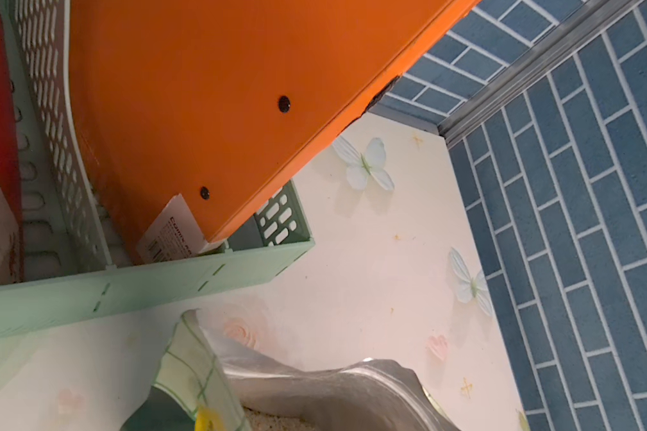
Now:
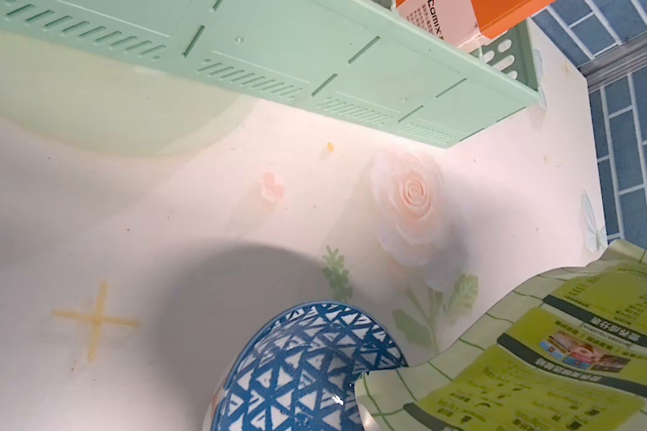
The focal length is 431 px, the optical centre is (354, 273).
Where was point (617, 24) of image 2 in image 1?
[455, 89]
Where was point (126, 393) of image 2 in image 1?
out of view
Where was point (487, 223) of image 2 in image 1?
[327, 330]
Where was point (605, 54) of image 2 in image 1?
[457, 111]
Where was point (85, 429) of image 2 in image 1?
out of view
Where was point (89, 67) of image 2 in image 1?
out of view
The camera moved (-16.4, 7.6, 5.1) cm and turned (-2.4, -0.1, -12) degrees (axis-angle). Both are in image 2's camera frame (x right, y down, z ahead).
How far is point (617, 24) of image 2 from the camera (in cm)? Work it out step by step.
Match in image 1: (455, 89)
Lens distortion: small, but non-square pixels can throw off triangulation
Depth by eye ≈ 62.8 cm
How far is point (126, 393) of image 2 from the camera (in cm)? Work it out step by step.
Match in image 1: out of view, so can't triangulate
Depth by eye ≈ 19.0 cm
